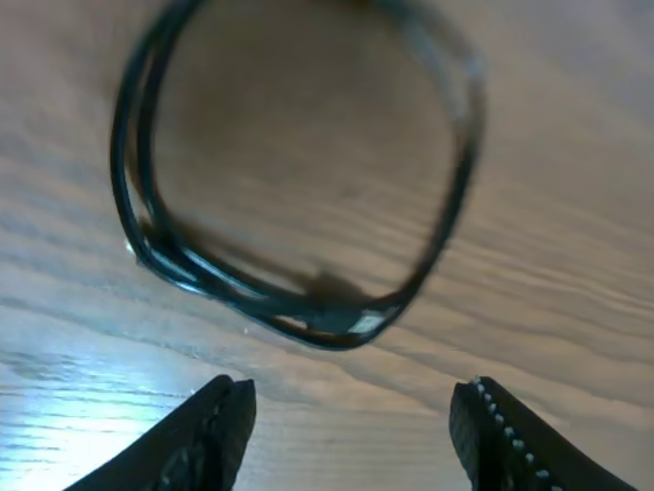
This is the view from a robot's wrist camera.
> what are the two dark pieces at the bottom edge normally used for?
gripping and picking things up
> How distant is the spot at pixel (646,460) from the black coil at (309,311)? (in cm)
28.7 cm
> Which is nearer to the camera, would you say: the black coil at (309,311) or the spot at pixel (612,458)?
The black coil at (309,311)
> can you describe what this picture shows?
a black cable looped into a rough circle lies on a wood-grain surface, with two black gripper fingers poking in from the bottom.
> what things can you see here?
a coiled black cable, a wooden surface, two black gripper fingers
